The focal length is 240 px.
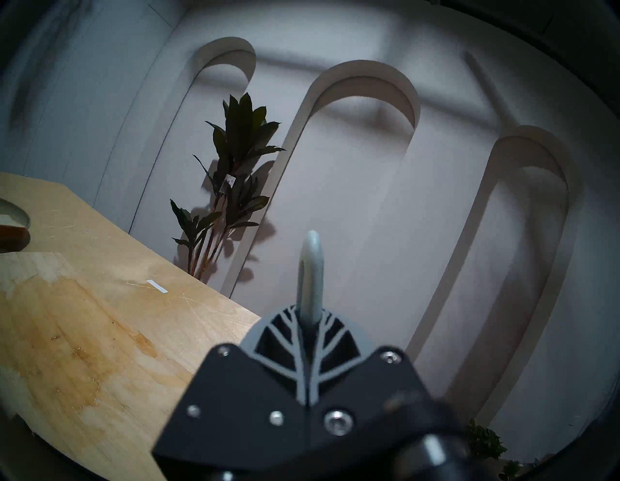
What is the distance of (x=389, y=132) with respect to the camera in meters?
1.65

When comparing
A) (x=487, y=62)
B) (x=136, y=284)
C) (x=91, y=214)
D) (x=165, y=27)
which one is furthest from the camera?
(x=165, y=27)

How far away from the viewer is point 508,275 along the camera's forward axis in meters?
1.43

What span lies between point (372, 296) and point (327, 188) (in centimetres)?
83.0

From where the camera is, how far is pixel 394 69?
1484mm

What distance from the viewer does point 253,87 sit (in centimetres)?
169.7

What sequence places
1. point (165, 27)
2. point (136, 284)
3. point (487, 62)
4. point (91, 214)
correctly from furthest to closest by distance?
point (165, 27)
point (487, 62)
point (91, 214)
point (136, 284)

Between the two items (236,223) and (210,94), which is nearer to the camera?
(236,223)

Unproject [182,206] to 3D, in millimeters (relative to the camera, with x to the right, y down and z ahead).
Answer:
(-1091, -293, 1997)

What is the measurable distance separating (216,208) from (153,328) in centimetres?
147.4

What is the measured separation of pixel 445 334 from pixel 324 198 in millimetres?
1271

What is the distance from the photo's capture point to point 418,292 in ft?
4.55

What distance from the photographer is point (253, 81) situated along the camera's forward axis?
169.9cm

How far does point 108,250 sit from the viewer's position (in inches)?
15.86

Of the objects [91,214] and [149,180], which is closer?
[91,214]

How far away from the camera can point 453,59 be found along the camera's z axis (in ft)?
4.53

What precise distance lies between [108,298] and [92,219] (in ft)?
1.19

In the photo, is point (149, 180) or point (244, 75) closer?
point (244, 75)

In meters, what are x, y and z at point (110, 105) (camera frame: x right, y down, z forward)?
(-1.790, -1.230, 1.772)

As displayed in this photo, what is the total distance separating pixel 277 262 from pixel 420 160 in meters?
1.21

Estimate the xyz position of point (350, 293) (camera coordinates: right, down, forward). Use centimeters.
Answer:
(27.6, 33.6, 147.9)

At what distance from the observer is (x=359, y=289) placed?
146.8cm

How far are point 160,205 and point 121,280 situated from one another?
2.06m
